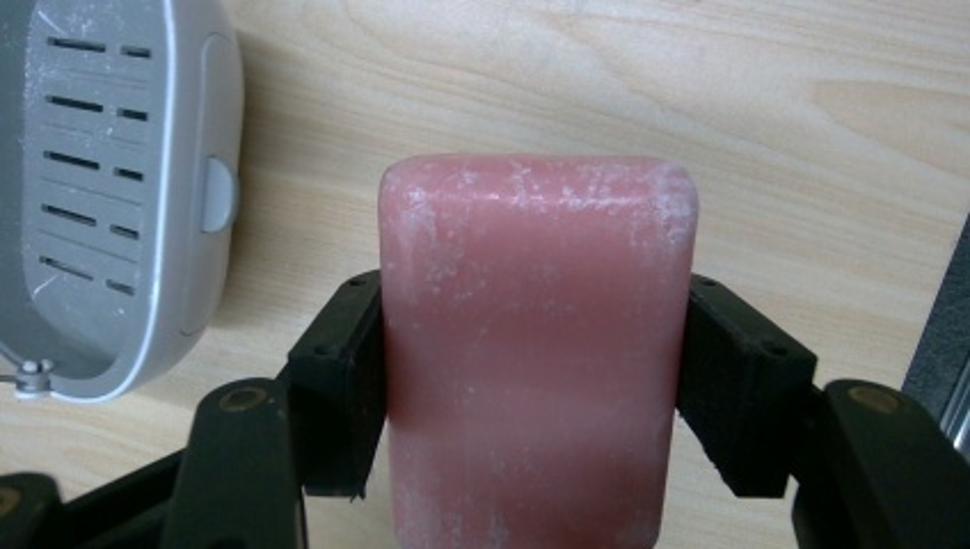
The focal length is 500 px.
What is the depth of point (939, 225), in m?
0.16
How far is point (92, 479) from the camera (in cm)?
20.2
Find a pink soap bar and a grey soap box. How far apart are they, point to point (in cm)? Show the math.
Pink soap bar: pixel (536, 245), depth ≈ 7.2 cm
Grey soap box: pixel (122, 67), depth ≈ 13.7 cm
Difference across the image ≈ 12.1 cm
Depth difference = 13.7 - 7.2 = 6.5 cm
Straight-line distance = √(difference across the image² + depth difference²) = √(12.1² + 6.5²) = 13.7 cm
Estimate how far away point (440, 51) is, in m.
0.16
